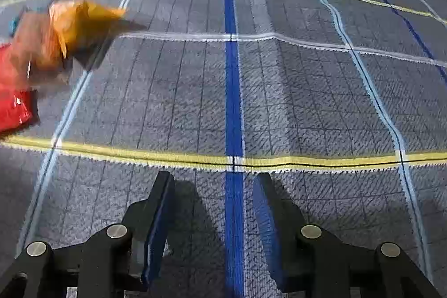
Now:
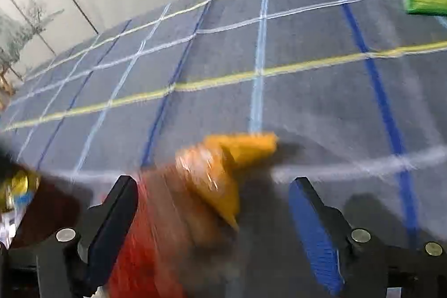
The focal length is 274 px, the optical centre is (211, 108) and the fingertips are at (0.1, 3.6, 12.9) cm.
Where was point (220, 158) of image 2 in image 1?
[78, 5]
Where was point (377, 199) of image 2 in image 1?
[202, 53]
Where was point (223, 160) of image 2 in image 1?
[79, 7]
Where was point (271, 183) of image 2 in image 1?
[117, 39]
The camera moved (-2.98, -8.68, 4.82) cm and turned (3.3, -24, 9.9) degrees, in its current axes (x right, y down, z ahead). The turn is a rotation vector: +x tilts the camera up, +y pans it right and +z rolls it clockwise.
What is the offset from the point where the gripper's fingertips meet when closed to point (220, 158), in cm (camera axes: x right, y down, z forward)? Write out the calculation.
Match in image 1: (78, 5)
Lens distortion: too large to triangulate
Depth: about 16.4 cm
Right of the camera = (x - centre x) * depth / focal length = (220 - 211) * 16.4 / 274 = 0.5 cm
Down from the camera = (y - centre y) * depth / focal length = (158 - 108) * 16.4 / 274 = 3.0 cm
Offset = (right, down, depth) - fingertips = (0.5, 3.0, 16.4) - (0.1, 3.6, 12.9) = (0.4, -0.6, 3.5) cm
Would the fingertips close on that exact spot? no
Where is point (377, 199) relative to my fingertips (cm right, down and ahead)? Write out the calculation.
Match in image 1: (202, 53)
Lens distortion: too large to triangulate
Depth: about 13.3 cm
Right of the camera: about 9.8 cm
Down from the camera: about 5.4 cm
Offset = (right, down, depth) - fingertips = (9.8, 5.4, 13.3) - (0.1, 3.6, 12.9) = (9.7, 1.8, 0.4) cm
Would the fingertips close on that exact spot? no
